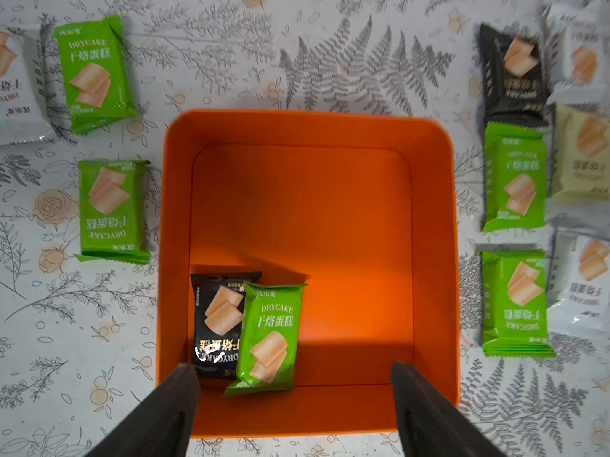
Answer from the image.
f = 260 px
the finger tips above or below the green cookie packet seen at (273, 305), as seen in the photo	below
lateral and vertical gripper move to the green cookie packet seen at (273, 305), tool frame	left: 1.1 centimetres; down: 4.0 centimetres
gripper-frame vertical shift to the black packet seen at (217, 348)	down: 7.2 centimetres
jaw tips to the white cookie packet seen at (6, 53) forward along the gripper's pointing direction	16.9 centimetres
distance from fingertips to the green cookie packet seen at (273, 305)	8.9 centimetres
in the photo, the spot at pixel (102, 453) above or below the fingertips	below
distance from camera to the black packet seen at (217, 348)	19.1 centimetres
